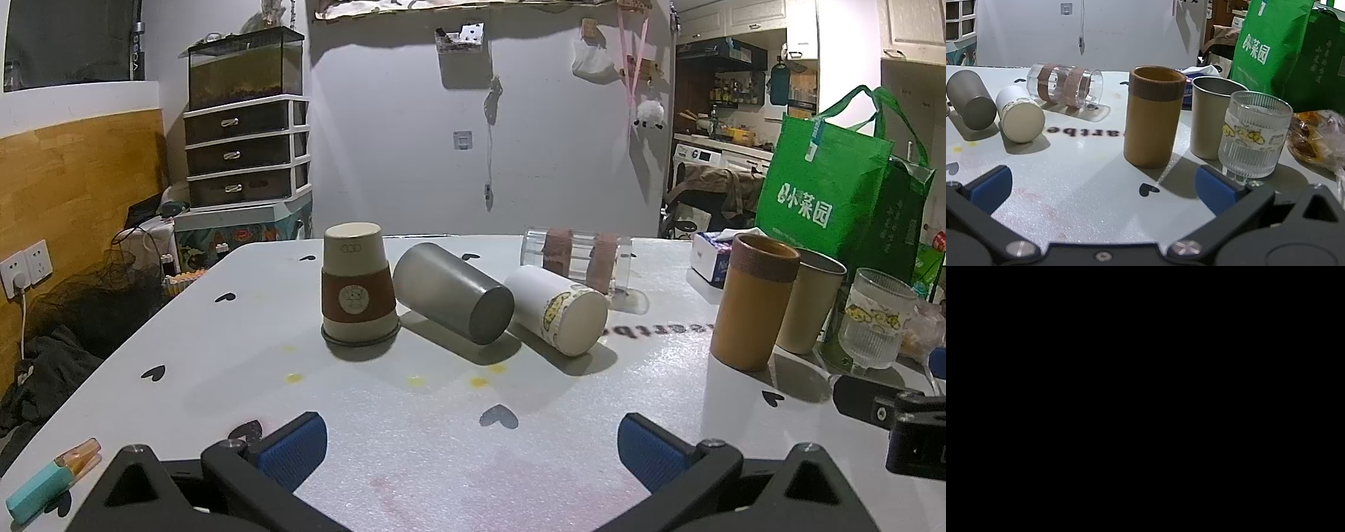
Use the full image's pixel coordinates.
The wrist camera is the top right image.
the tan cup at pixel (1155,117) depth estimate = 33.6 cm.
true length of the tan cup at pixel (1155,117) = 13.9 cm.
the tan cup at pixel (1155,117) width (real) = 6.8 cm.
